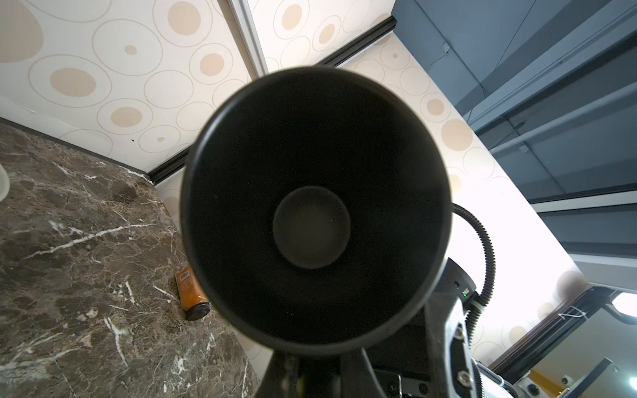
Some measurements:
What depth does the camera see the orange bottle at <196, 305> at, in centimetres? 45.8 cm
